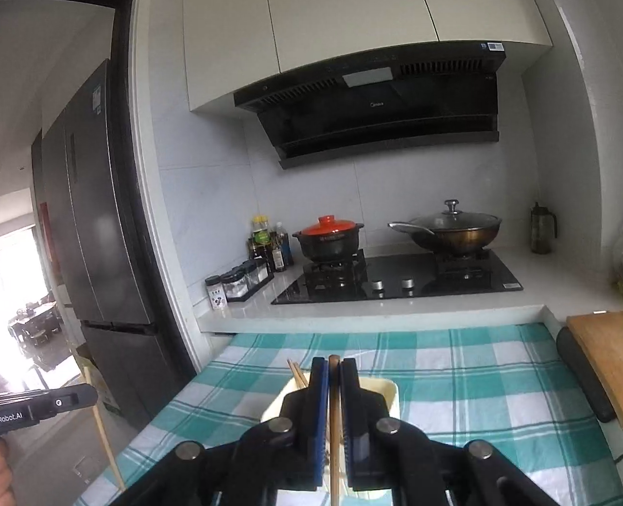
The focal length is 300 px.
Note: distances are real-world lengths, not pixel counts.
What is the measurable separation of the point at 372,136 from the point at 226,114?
2.019 feet

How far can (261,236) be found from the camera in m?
1.276

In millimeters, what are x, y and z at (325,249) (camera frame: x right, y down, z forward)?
(47, -11, 993)

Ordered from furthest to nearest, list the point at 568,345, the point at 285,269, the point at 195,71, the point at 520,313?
1. the point at 285,269
2. the point at 195,71
3. the point at 520,313
4. the point at 568,345

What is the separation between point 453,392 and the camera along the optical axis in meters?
0.459

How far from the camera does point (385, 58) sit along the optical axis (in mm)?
739

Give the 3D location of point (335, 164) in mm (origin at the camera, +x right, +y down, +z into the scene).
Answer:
(99, -383, 1245)

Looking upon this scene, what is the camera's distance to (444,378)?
504 mm

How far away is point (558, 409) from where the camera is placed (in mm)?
318

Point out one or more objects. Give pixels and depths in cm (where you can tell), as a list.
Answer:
- holder [386,390]
- darker brown chopstick [335,417]
- fridge [94,223]: 96.0 cm

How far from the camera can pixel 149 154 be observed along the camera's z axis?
79.7 cm

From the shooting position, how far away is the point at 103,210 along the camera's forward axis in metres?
0.914

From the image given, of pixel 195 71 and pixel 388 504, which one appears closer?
pixel 388 504

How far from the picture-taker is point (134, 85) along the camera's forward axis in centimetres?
72.0

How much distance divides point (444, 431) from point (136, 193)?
990mm

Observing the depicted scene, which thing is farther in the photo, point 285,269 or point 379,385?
point 285,269

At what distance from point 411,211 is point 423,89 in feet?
1.669

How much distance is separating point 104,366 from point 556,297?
2010 mm
